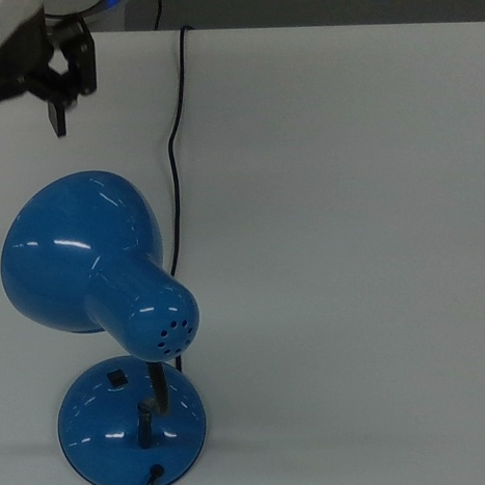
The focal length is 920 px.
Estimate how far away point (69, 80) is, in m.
0.704
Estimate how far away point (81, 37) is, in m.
0.655
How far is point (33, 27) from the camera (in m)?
0.596
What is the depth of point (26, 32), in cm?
59.3
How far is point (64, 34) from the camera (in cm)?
65.7
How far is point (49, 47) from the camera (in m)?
0.650
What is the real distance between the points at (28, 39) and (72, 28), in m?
0.071
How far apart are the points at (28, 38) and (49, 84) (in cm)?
8.1
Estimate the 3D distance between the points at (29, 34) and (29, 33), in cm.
0.1
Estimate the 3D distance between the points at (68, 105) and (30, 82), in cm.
5.6
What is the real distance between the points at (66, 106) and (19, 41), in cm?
12.9
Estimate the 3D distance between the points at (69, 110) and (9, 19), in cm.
17.6
